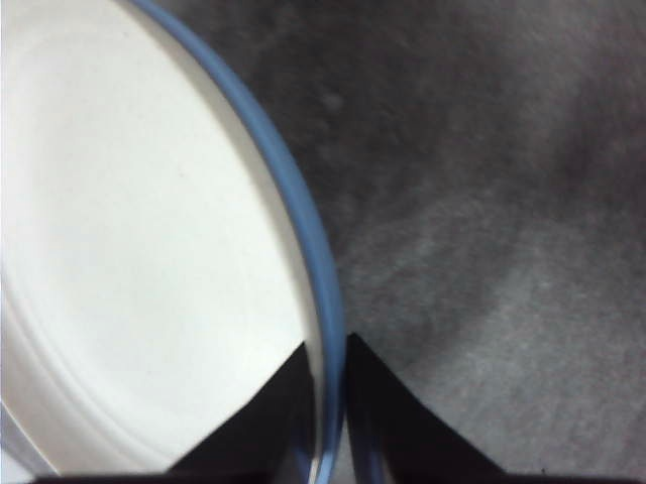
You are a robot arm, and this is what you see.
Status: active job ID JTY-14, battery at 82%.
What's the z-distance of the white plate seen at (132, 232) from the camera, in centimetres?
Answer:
15.9 centimeters
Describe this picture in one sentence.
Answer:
A white plate or shallow dish with a blue rim is seen close up over a mottled dark grey surface, with dark gripper fingers at the bottom edge.
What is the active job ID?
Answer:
The active job ID is JTY-14.
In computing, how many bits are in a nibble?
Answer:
Four bits
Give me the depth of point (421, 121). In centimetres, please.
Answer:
16.7 centimeters
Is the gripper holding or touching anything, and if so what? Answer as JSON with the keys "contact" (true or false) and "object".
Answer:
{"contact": true, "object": "the rim of a round, pale dish"}
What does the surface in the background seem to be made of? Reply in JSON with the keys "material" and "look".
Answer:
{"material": "unclear, possibly stone or a stone-look surface", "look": "mottled dark grey"}
